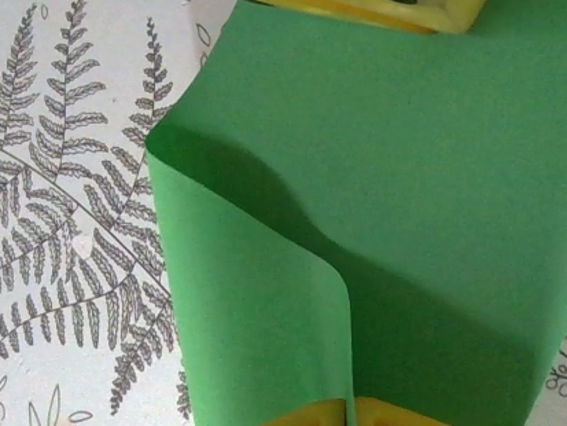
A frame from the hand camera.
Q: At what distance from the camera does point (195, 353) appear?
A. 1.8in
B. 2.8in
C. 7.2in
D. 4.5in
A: D. 4.5in
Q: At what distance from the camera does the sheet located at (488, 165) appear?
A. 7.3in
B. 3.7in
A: B. 3.7in
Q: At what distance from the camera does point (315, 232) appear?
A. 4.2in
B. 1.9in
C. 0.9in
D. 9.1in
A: A. 4.2in
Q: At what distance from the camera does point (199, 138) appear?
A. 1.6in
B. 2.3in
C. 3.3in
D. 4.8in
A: D. 4.8in
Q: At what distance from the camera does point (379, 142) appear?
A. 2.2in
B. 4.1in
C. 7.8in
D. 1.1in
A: B. 4.1in
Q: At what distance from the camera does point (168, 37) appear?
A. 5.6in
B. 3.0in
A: A. 5.6in
